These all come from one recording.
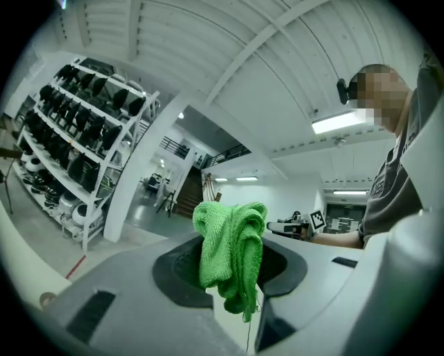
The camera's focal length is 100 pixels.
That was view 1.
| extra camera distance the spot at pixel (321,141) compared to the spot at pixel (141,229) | 37cm. |
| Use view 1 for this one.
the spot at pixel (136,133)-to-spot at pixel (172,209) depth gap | 203cm. |
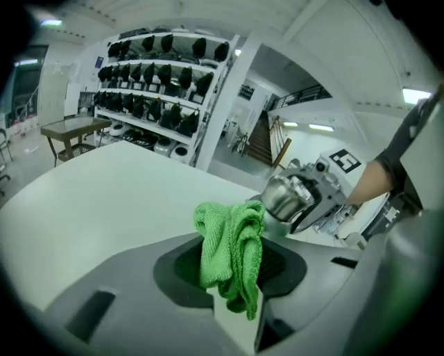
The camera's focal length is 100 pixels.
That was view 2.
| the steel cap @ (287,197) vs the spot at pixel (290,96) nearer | The steel cap @ (287,197). |
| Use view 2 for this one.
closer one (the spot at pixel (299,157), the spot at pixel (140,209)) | The spot at pixel (140,209). |
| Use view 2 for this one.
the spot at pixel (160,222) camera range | 15cm. |
